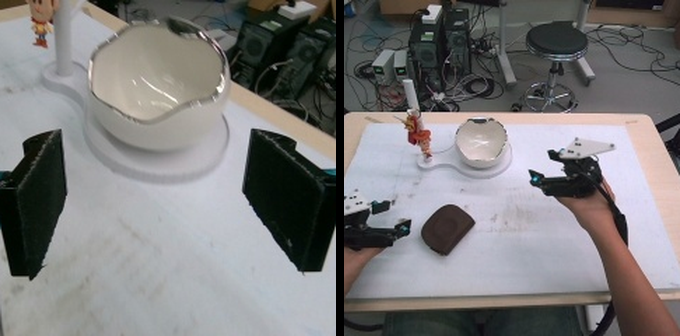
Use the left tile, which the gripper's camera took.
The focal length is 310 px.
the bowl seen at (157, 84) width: 12.5 centimeters
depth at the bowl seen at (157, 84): 32.9 centimeters
